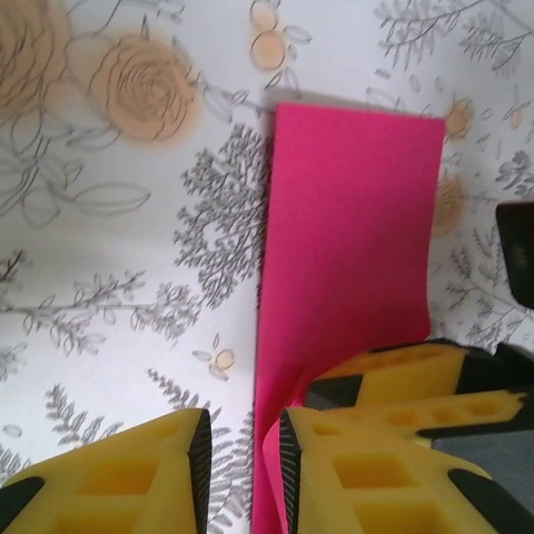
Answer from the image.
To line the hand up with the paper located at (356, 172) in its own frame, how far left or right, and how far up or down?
It's 4.2 cm right and 3.3 cm up.
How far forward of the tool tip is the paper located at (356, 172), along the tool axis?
About 9.2 cm along the axis.
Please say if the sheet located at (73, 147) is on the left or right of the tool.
Left, no doubt.
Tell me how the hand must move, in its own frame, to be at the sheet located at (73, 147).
Shift 4.4 cm left, 5.1 cm up and 4.4 cm forward.
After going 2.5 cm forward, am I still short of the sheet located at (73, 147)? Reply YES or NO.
YES.
